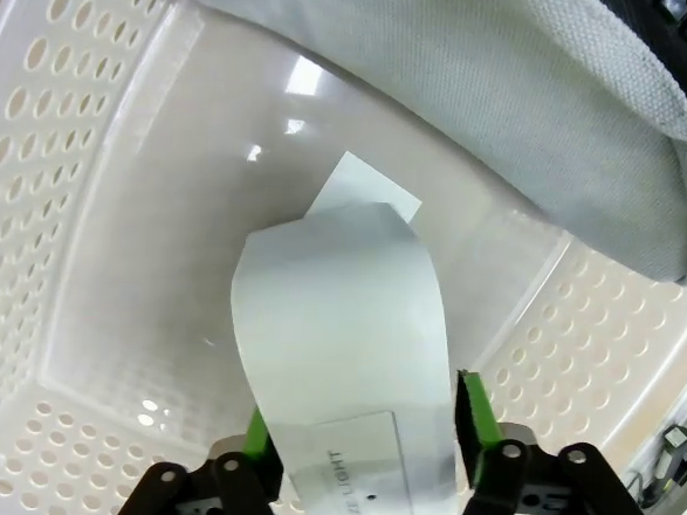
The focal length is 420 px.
Report the depth value at the spot at <505, 9>.
A: 11.2 cm B: 7.2 cm C: 17.4 cm
B: 7.2 cm
Report the depth value at the spot at <126, 41>.
A: 5.8 cm B: 10.9 cm
B: 10.9 cm
Report the depth value at the spot at <591, 138>.
A: 4.3 cm B: 9.3 cm
B: 9.3 cm
